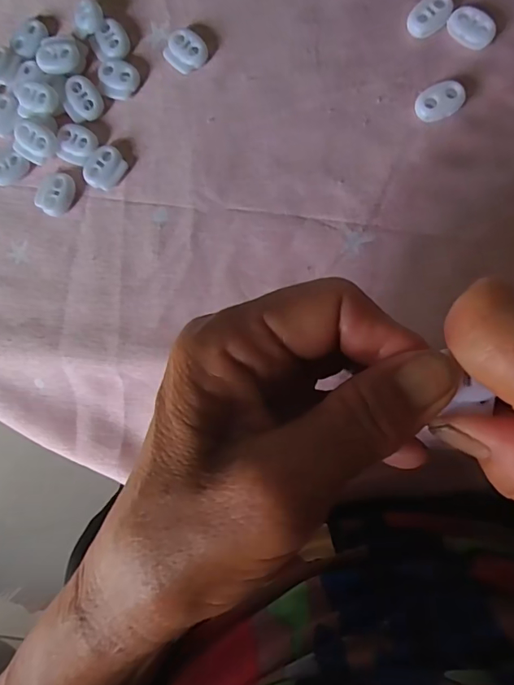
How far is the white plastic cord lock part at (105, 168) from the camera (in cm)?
24.0
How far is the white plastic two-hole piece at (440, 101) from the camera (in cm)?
21.9
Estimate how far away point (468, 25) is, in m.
0.22
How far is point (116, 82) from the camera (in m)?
0.24
